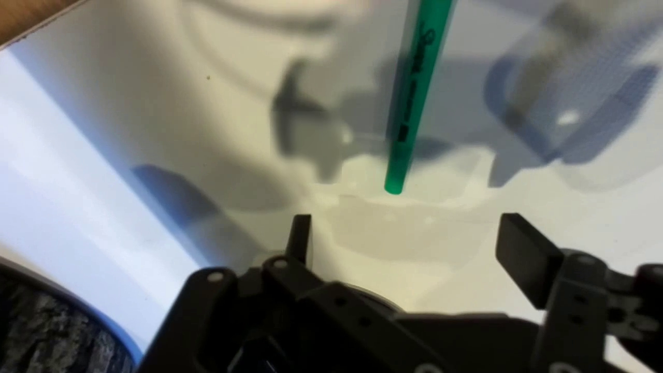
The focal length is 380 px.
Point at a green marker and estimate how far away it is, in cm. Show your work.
Location: (417, 92)
Endpoints: (400, 91), (425, 97)
Apparent size = sqrt((425 - 400)^2 + (97 - 91)^2) = 26 px
Physical size ≈ 1.1 cm
Distance = focal length * physical size / apparent size = 380 * 1.1 / 26 = 16.1 cm
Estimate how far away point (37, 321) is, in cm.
25.8
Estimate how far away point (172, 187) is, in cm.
20.4
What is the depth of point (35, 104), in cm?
17.2
